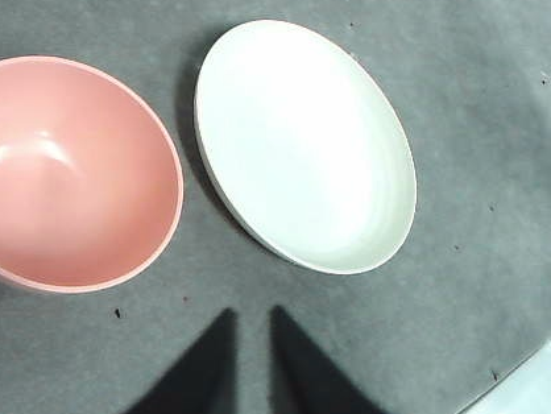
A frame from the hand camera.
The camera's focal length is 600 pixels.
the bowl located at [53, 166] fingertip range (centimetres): 24.4
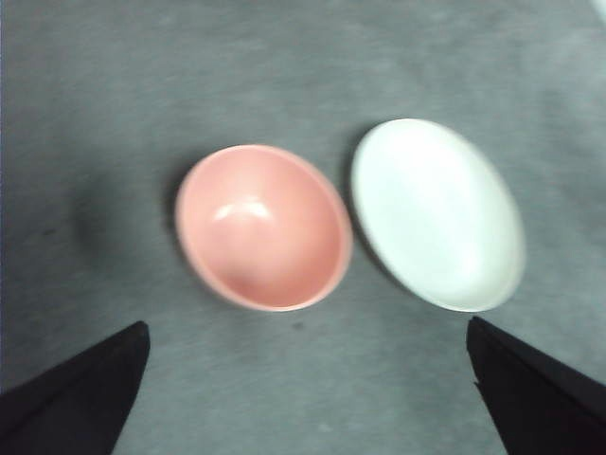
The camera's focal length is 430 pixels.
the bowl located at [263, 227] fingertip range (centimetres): 22.6
